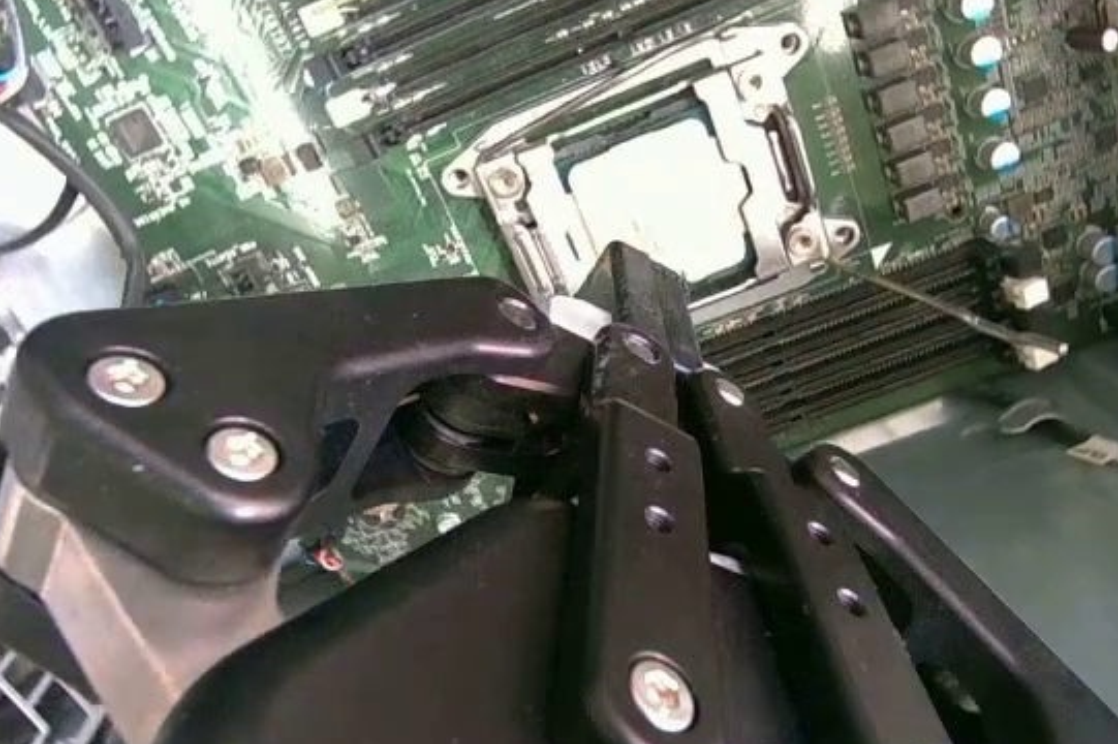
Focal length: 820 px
(1) gripper aperture needed for the cpu?
(a) 43 mm (b) 91 mm (c) 133 mm (d) 63 mm
Solution: a
